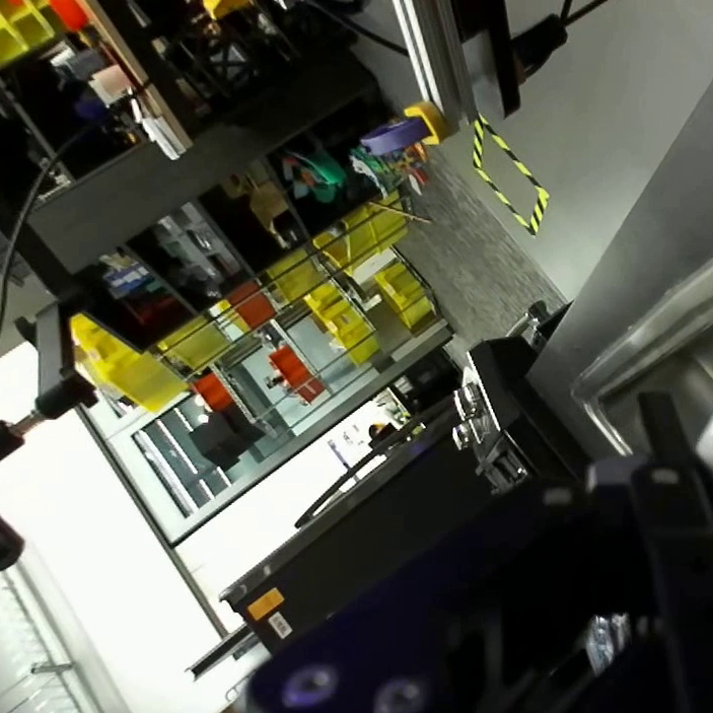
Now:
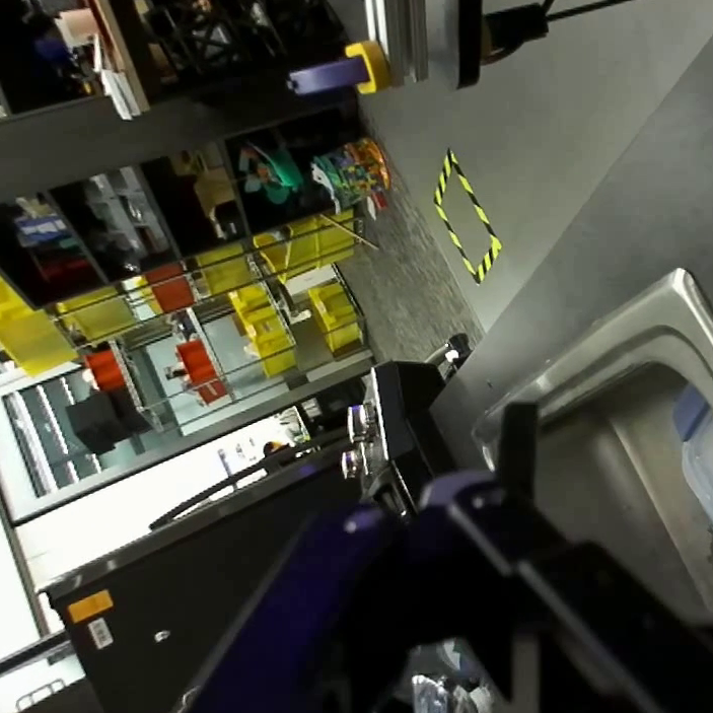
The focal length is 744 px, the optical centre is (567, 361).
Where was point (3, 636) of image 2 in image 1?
[190, 643]
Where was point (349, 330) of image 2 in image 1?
[420, 304]
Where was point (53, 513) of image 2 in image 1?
[201, 529]
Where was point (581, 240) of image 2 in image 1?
[640, 227]
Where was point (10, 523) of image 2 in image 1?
[169, 545]
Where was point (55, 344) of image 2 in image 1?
[165, 379]
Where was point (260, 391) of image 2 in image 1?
[353, 381]
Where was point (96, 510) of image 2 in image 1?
[238, 519]
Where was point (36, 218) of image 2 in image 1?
[121, 270]
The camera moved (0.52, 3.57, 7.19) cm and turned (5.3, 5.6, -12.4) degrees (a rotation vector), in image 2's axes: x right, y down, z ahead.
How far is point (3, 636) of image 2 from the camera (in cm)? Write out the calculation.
Same point in image 1: (190, 643)
Lens distortion: small
Corrected for the turn = (190, 643) rotated by (-5.3, -5.6, 12.4) degrees = (11, 639)
Parallax in x = 11 − 3 = 8 px, too small to triangulate
Depth ≈ 473.1 cm
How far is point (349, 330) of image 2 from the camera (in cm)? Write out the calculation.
Same point in image 1: (420, 304)
Lens distortion: small
Corrected for the turn = (420, 304) rotated by (-5.3, -5.6, 12.4) degrees = (353, 333)
Parallax in x = 353 − 349 = 4 px, too small to triangulate
Depth ≈ 561.8 cm
